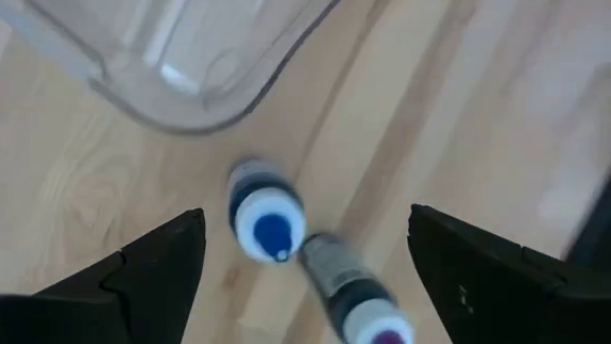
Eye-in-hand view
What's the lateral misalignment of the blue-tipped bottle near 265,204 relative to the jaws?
13 millimetres to the left.
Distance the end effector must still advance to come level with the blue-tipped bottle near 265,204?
~29 millimetres.
